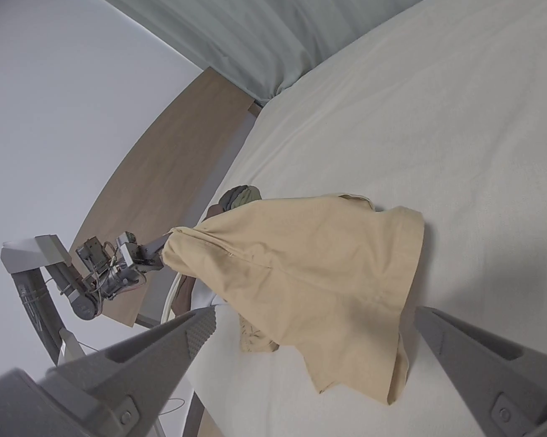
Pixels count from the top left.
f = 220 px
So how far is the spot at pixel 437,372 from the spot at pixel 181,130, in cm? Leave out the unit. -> 133.8
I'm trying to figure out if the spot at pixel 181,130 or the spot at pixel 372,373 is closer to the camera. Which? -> spot at pixel 372,373
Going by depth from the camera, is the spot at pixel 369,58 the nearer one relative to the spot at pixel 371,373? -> no
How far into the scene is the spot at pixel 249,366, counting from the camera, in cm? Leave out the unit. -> 34.3
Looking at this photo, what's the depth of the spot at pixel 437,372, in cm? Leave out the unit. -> 13.6
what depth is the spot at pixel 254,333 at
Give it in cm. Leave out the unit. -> 34.8
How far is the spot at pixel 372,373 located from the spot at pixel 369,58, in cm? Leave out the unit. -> 81.2
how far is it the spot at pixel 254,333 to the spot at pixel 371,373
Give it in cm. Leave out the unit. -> 22.8
